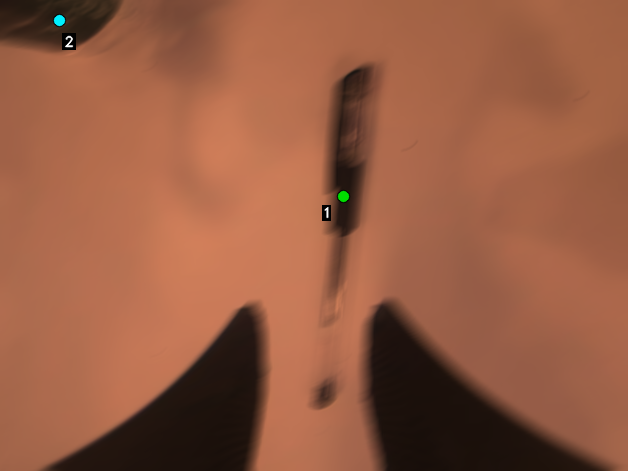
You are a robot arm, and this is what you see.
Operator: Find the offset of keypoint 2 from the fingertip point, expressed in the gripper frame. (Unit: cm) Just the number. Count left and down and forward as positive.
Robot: 8.6, -6.6, 8.5
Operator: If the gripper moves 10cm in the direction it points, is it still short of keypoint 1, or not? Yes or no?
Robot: No.
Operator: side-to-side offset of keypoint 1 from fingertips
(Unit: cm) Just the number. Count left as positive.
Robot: -1.5
